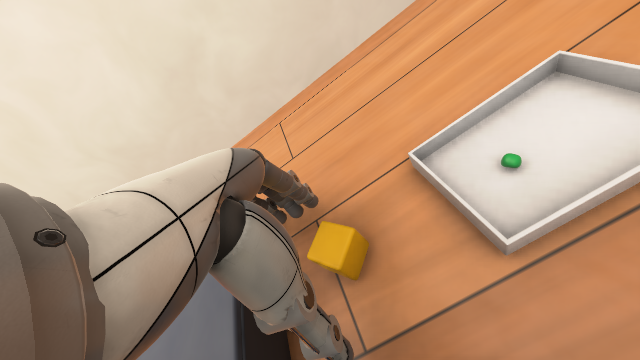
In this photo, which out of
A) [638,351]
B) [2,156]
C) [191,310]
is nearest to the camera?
[638,351]

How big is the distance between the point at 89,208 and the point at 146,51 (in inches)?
64.43

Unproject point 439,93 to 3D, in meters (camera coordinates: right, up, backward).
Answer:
(0.132, 0.095, -0.249)

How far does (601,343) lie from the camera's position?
0.352ft

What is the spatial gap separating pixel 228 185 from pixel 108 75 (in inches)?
67.75

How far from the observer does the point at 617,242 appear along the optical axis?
4.81 inches

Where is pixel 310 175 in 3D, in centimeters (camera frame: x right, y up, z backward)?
(-1.2, 0.6, -28.7)

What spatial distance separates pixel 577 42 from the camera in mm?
198

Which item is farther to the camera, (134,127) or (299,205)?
(134,127)

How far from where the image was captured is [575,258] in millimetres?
127

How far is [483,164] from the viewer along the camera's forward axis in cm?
17.9

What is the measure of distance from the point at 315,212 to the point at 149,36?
1.531 metres

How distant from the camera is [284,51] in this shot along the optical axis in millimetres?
1430

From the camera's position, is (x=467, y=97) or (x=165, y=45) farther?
(x=165, y=45)

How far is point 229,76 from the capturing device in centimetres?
142.6

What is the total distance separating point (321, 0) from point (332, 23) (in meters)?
0.134

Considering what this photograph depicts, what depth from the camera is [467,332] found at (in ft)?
0.438

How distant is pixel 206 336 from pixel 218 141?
1.693 metres

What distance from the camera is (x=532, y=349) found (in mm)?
117

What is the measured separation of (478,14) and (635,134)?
236 mm

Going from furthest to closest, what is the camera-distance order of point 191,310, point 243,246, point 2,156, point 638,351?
point 2,156 > point 191,310 > point 638,351 > point 243,246

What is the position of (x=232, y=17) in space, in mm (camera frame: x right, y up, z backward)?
(-484, 898, -1251)

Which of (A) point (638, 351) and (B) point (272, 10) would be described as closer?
(A) point (638, 351)
